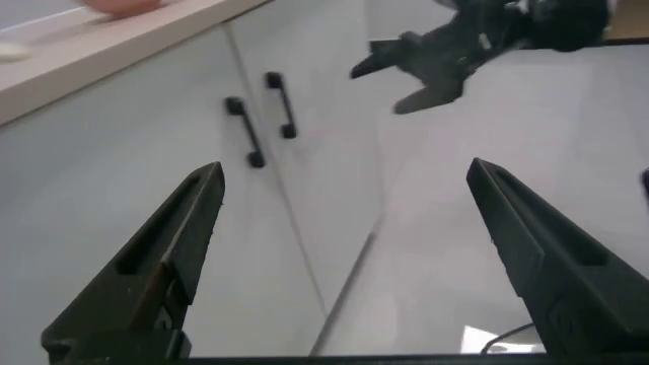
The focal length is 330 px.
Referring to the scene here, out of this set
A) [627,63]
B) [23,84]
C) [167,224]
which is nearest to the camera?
[167,224]

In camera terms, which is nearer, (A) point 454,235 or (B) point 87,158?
(B) point 87,158

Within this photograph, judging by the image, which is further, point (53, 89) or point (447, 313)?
point (447, 313)

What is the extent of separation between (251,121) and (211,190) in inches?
13.87

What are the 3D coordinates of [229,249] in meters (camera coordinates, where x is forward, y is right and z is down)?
(0.450, -0.125, 0.085)

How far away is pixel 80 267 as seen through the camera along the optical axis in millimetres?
284

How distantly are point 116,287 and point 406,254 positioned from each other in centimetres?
100.3

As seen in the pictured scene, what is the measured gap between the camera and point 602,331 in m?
0.067

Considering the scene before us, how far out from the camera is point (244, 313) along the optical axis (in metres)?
0.503

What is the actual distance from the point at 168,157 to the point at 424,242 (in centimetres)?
86.8

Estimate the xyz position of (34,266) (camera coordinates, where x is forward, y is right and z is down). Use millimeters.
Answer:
(254, -222, 61)

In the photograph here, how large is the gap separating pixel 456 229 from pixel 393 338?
0.421 m

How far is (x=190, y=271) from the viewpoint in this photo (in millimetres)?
93

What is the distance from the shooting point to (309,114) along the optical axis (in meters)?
0.578

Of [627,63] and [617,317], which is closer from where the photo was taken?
[617,317]

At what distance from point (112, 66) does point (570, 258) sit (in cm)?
31.8

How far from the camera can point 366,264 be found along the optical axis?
3.302 ft

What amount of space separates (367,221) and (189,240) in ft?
2.821

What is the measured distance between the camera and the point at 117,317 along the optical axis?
0.222 feet

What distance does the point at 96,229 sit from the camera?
290 mm

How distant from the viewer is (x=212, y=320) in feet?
1.449

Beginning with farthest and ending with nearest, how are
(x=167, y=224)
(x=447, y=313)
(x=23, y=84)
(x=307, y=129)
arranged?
(x=447, y=313) > (x=307, y=129) > (x=23, y=84) > (x=167, y=224)

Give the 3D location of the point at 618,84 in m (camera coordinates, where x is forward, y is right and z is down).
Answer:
(1.467, 1.341, -0.464)
